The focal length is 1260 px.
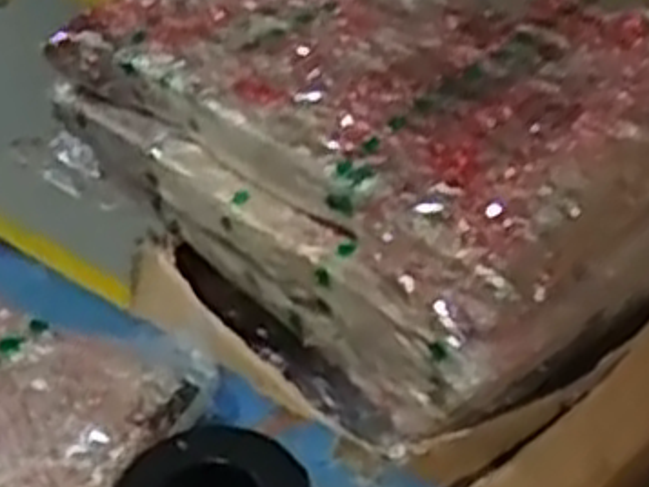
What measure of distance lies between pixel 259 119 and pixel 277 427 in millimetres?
258

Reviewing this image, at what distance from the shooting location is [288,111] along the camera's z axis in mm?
1024

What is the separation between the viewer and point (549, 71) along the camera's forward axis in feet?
3.507

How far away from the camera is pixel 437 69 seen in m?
1.068

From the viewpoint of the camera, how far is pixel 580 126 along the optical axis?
0.996 metres

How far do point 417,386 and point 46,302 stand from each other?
1.048ft

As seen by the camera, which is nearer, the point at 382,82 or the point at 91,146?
the point at 382,82

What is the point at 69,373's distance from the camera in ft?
2.874

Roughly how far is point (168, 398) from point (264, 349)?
400 millimetres

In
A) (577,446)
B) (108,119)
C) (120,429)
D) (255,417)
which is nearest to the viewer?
(120,429)

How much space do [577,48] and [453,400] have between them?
0.374m

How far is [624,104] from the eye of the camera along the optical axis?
101.9cm

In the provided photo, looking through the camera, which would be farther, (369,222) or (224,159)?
(224,159)

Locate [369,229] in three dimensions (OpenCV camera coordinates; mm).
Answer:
(34, -10, 938)

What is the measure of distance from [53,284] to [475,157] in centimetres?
36.6

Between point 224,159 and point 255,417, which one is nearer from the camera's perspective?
point 255,417

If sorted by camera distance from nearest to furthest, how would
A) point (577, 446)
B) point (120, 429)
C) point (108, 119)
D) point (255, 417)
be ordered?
1. point (120, 429)
2. point (255, 417)
3. point (577, 446)
4. point (108, 119)

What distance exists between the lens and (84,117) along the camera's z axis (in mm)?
1181

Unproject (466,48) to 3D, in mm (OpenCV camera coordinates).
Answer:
(123, -170, 1110)

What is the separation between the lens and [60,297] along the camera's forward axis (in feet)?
3.411

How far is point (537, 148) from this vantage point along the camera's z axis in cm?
96.5

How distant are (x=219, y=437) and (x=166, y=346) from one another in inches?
8.22

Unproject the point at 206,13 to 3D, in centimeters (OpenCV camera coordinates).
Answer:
(-10.8, -20.9, 115.7)
